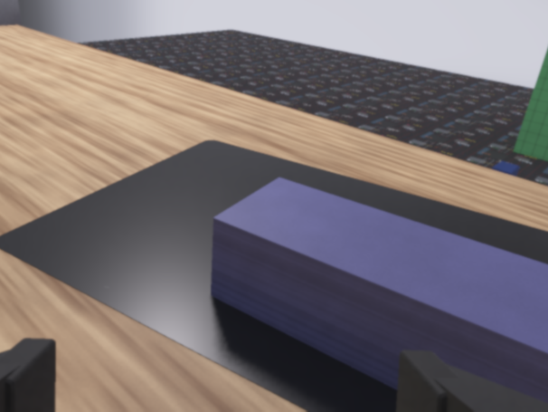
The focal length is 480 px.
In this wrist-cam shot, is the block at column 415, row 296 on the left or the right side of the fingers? right
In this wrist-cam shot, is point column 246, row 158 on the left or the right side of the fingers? right
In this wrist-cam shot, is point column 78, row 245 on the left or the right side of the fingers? left
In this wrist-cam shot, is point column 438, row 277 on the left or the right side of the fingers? right
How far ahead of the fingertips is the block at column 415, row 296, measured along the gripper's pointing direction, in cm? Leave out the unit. 5.3
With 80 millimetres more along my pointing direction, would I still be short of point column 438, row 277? no
